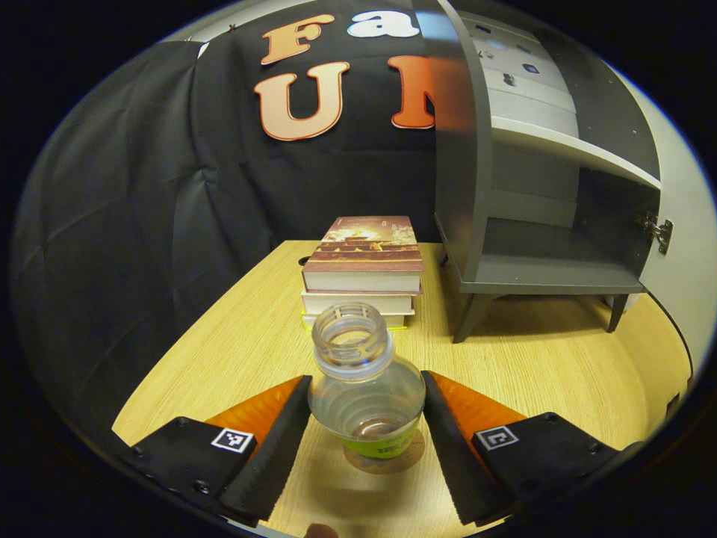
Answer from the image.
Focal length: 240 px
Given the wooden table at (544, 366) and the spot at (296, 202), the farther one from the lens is the spot at (296, 202).
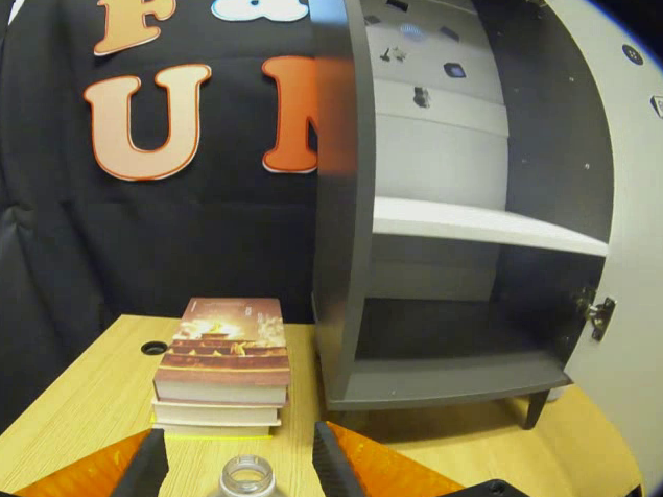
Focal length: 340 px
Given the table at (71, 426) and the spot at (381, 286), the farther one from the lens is the spot at (381, 286).
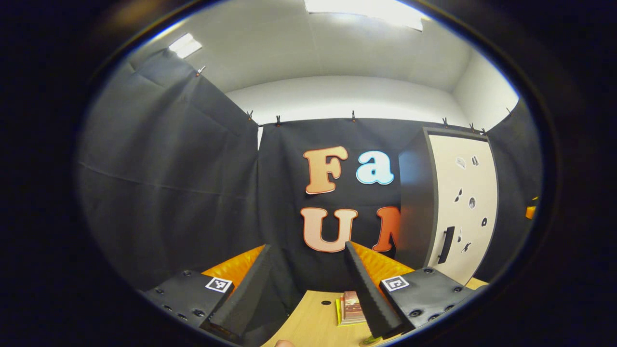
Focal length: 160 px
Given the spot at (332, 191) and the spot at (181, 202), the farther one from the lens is the spot at (332, 191).
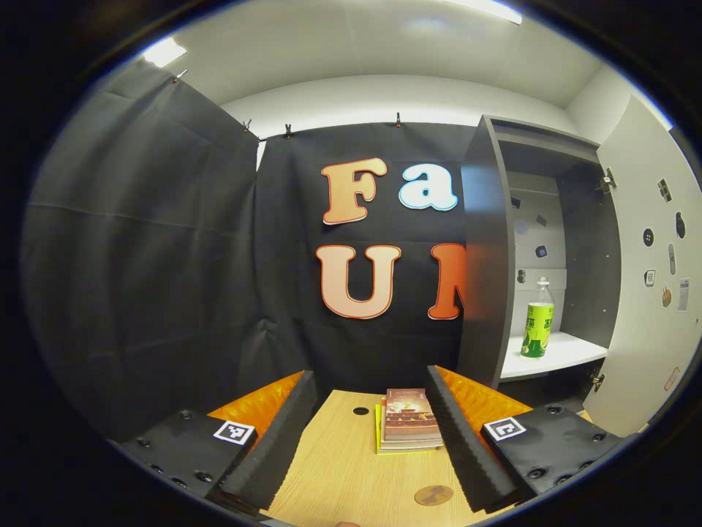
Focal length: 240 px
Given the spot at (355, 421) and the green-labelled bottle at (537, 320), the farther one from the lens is the spot at (355, 421).
